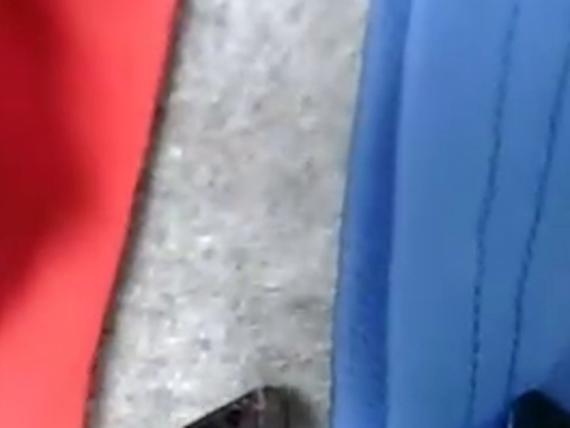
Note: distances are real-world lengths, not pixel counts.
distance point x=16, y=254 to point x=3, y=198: 7mm
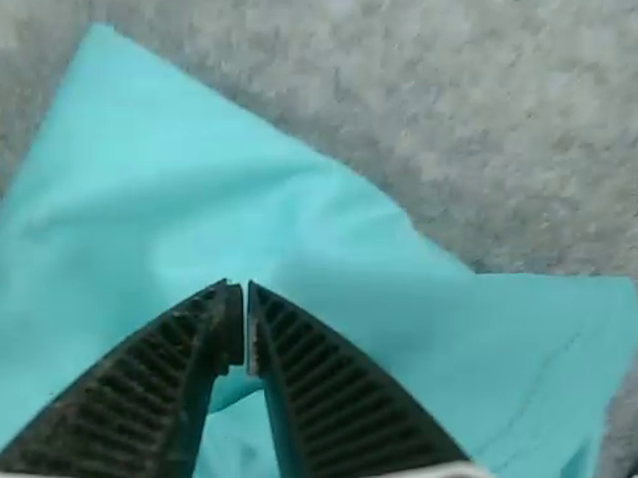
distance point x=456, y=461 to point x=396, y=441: 9mm
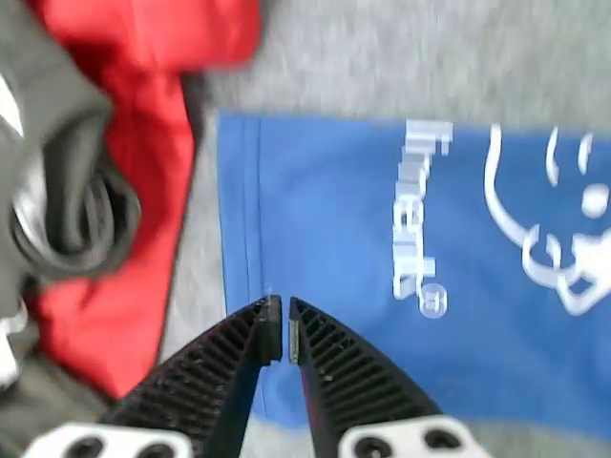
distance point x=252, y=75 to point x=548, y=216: 146mm
